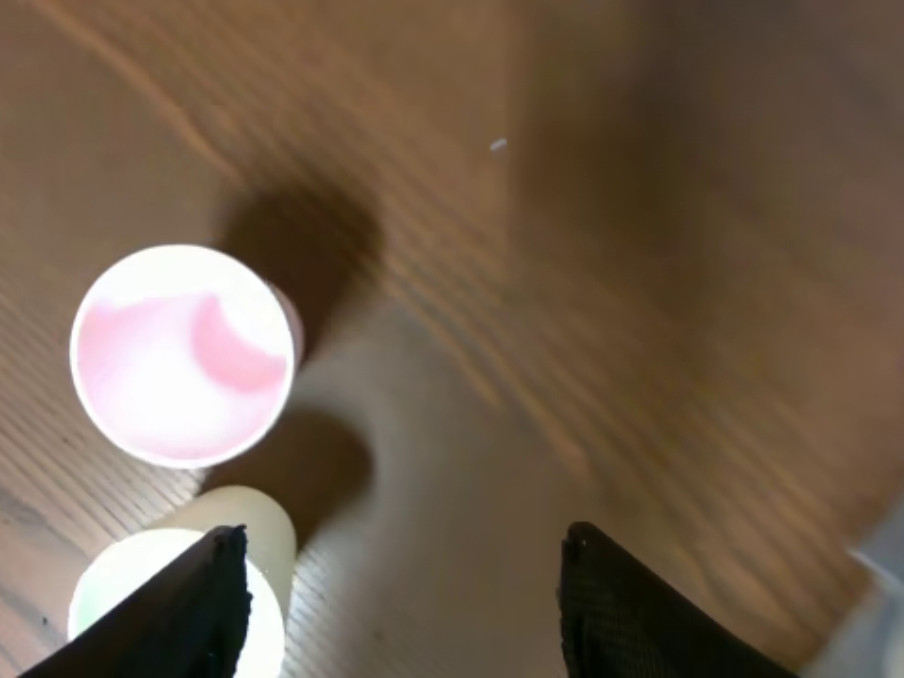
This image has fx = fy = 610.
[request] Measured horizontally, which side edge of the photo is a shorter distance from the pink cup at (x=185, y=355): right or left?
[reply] Left.
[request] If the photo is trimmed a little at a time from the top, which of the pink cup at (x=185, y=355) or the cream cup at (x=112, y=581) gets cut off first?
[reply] The pink cup.
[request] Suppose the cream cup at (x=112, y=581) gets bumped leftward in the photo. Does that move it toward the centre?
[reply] No.
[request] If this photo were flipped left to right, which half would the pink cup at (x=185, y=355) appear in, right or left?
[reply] Right.
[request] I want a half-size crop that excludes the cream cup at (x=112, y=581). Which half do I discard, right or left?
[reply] Left.
